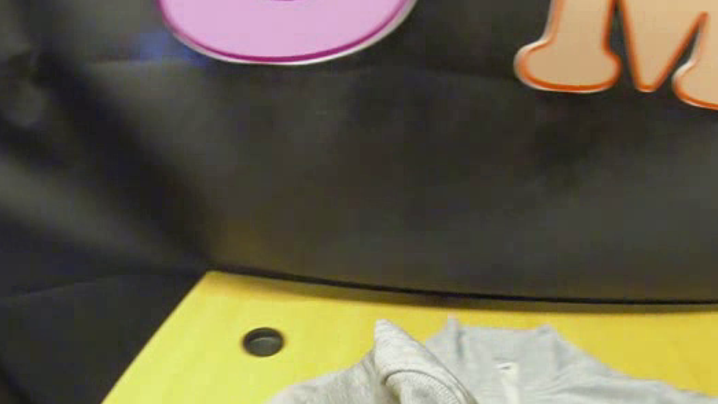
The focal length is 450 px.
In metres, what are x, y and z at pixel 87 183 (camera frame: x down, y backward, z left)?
(-0.033, -0.507, 0.367)

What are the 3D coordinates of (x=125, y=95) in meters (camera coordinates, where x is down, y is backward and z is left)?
(-0.140, -0.448, 0.277)

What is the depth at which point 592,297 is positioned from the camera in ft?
1.693

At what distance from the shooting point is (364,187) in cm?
48.4

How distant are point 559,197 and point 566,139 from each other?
0.258 ft

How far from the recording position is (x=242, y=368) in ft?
1.444

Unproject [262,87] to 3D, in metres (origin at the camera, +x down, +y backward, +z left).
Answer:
(-0.134, -0.437, 0.103)

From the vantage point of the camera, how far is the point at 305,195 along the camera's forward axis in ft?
1.626

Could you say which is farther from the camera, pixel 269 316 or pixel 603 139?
pixel 269 316

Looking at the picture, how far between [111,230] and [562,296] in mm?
622

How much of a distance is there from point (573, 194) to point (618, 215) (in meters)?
0.070

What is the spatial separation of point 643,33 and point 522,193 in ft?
0.813

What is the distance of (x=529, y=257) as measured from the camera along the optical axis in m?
0.501

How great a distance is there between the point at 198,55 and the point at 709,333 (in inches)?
29.57

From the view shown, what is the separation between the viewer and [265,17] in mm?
399

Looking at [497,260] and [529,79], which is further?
[497,260]

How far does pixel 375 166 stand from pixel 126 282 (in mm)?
415

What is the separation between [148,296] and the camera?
0.589 metres

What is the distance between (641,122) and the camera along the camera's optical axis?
40.4cm

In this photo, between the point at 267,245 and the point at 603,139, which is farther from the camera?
the point at 267,245

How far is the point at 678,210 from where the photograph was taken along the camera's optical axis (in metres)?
0.430
